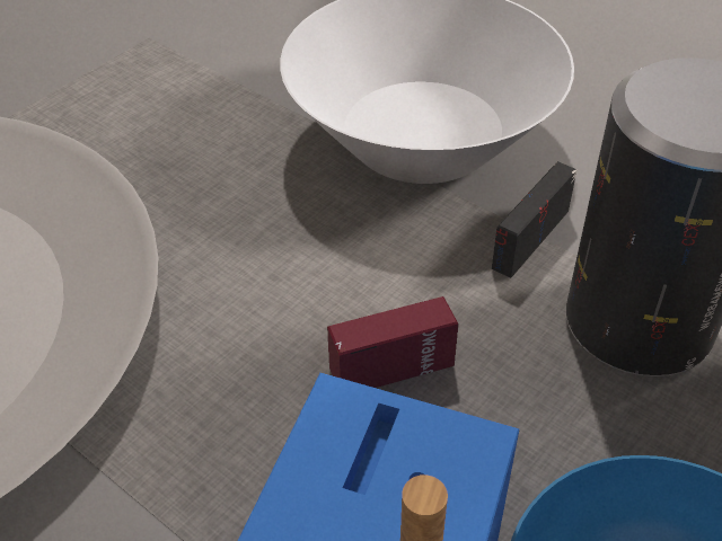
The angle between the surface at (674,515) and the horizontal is 61°.
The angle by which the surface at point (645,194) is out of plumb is 0°.
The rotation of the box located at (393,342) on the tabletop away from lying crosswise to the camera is 19°.
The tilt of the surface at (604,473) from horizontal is 86°.
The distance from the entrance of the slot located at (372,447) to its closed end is 1.0 cm.
